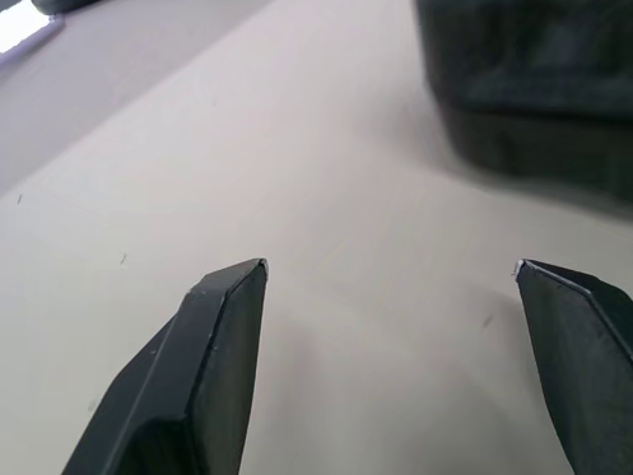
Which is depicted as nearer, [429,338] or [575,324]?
[575,324]

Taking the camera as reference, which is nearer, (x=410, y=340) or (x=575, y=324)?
(x=575, y=324)

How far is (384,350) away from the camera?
116 millimetres

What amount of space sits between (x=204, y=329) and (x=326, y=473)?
0.048 meters

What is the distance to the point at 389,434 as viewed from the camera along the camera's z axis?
0.101 m

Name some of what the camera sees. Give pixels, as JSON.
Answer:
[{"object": "case", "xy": [595, 73]}]

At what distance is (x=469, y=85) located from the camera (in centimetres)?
13.5

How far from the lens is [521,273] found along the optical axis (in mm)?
106

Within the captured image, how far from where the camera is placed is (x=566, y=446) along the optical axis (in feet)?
0.260

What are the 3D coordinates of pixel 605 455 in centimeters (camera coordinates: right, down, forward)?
(4.0, 3.0, 6.5)

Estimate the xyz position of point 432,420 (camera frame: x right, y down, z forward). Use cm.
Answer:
(2.4, 3.7, 10.0)

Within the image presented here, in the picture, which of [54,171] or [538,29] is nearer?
[538,29]

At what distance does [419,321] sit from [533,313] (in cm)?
2.9

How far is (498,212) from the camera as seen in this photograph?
136mm

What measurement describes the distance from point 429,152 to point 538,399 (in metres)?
0.092

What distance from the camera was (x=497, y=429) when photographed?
0.302 ft

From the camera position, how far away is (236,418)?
7.6 cm

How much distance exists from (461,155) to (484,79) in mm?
30
